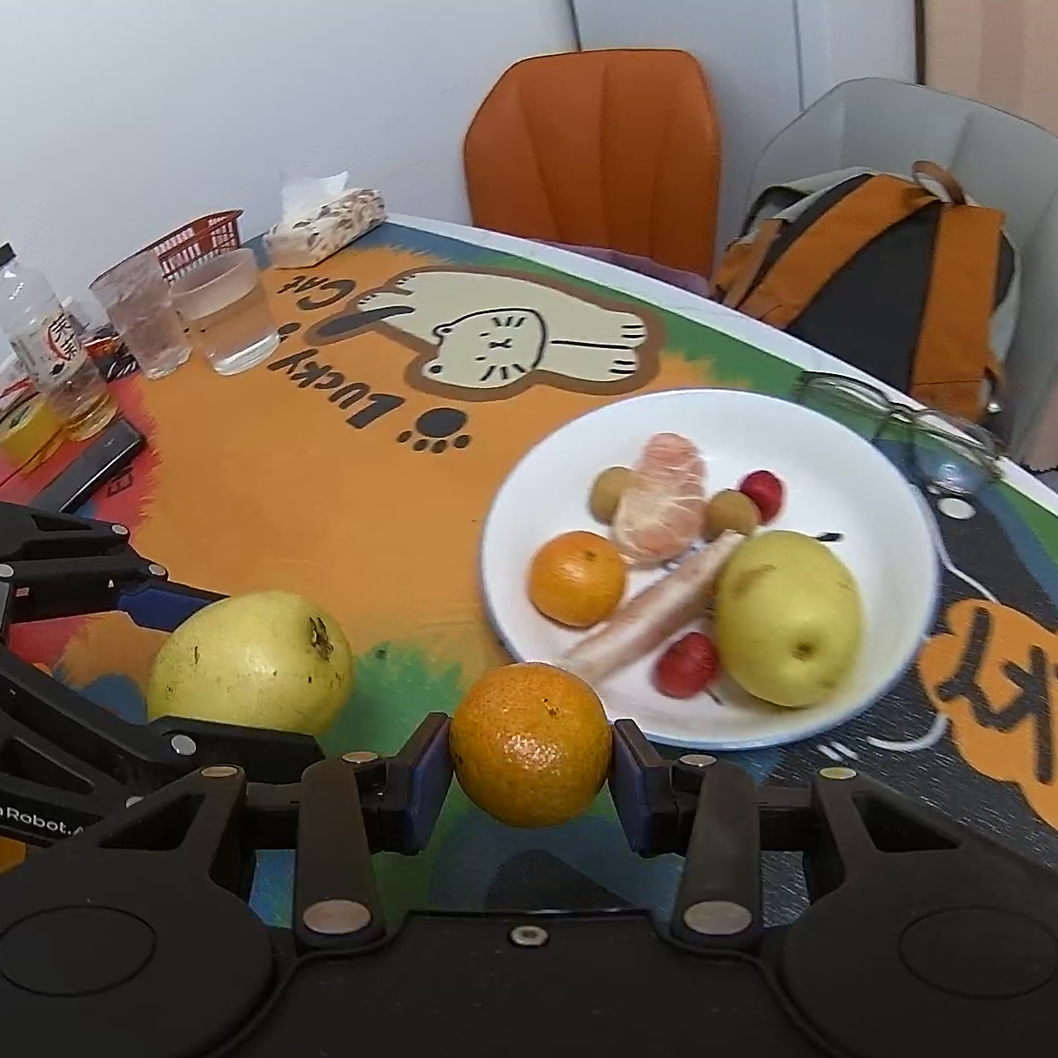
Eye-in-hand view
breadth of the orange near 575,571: 0.041 m
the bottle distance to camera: 0.454 m
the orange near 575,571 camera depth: 0.271 m
